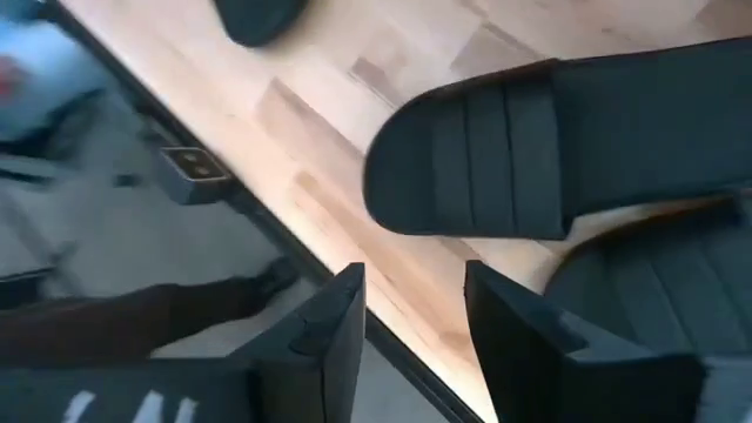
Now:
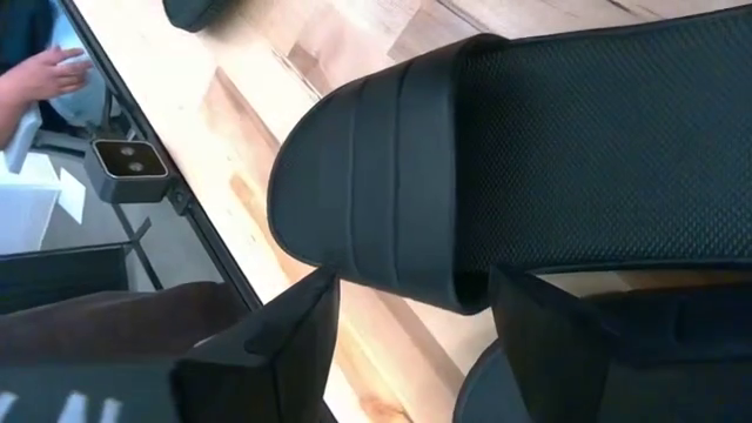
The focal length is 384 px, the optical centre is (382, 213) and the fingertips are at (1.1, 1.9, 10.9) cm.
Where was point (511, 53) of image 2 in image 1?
[579, 71]
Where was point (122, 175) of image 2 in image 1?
[196, 178]
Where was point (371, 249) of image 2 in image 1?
[491, 209]
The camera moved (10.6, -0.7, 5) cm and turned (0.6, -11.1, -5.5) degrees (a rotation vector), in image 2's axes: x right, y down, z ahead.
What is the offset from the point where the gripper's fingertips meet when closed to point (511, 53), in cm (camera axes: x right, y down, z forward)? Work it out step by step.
Match in image 1: (579, 71)
Lens distortion: small
Corrected for the turn = (579, 71) rotated by (-0.6, 11.1, 5.5) degrees = (699, 82)
Parallax in x = 699 - 511 = 188 px
Pixels from centre = 699 - 382 = 317 px
Depth = (focal length · move right - pixels from centre · move ahead) / parallax = (384 · 10.6 - 317 · 5) / 188 = (4070.4 - 1585) / 188 = 2485.4 / 188 = 13.2 cm
Right of the camera = (x - centre x) · depth / focal length = (511 - 382) · 13.2 / 384 = 4.4 cm
Down from the camera = (y - centre y) · depth / focal length = (53 - 213) · 13.2 / 384 = -5.5 cm
Offset = (right, down, depth) - fingertips = (4.4, -5.5, 13.2) - (1.1, 1.9, 10.9) = (3.3, -7.4, 2.3) cm
Between the fingers? no
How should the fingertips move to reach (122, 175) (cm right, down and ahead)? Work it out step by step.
Match in image 1: (196, 178)
Lens distortion: small
Corrected for the turn = (196, 178) rotated by (-0.6, 11.1, 5.5) degrees = (285, 171)
Parallax in x = 285 - 122 = 163 px
Pixels from centre = 285 - 382 = -97 px
Depth = (focal length · move right - pixels from centre · move ahead) / parallax = (384 · 10.6 - (-97) · 5) / 163 = (4070.4 - (-485)) / 163 = 4555.4 / 163 = 27.9 cm
Right of the camera ≈ -19.1 cm
Down from the camera ≈ -2.8 cm
Offset = (right, down, depth) - fingertips = (-19.1, -2.8, 27.9) - (1.1, 1.9, 10.9) = (-20.2, -4.7, 17.0) cm
Between the fingers? no
